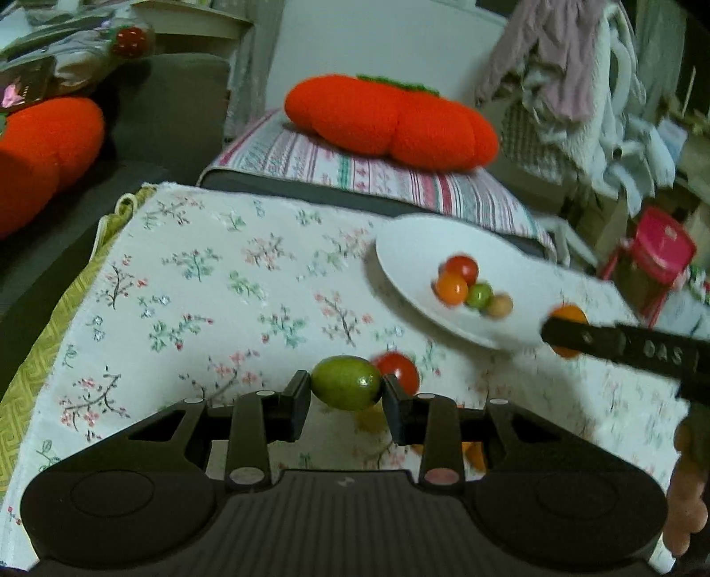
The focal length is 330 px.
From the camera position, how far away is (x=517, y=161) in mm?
1091

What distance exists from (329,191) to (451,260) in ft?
0.588

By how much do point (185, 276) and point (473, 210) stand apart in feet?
1.262

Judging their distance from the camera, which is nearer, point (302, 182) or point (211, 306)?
point (211, 306)

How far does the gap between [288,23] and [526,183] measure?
1.675 metres

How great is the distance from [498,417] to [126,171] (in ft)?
1.534

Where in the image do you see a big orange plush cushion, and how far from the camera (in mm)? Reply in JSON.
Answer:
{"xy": [391, 120], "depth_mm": 386}

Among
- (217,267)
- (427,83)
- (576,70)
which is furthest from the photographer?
(427,83)

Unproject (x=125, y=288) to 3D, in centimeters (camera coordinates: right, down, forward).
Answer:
(-18.5, -1.3, 23.5)

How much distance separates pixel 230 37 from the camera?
3.805ft

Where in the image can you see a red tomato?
[400, 371]

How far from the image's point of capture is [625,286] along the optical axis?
123.9 cm

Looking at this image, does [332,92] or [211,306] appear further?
[332,92]

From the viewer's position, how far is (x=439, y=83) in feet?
4.771

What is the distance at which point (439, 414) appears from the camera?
0.290 feet

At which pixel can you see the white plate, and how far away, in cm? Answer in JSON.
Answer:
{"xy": [413, 253], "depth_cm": 34.4}

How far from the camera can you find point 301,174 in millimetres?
398

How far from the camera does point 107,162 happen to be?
1.115 feet

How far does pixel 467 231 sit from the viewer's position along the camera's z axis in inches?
15.15

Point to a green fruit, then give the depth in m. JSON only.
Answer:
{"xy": [345, 389], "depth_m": 0.135}

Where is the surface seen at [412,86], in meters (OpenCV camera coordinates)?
(0.103, -0.333, 0.421)

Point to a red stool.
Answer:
(657,253)

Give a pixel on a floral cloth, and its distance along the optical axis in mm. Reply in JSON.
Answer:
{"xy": [212, 284], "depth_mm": 272}
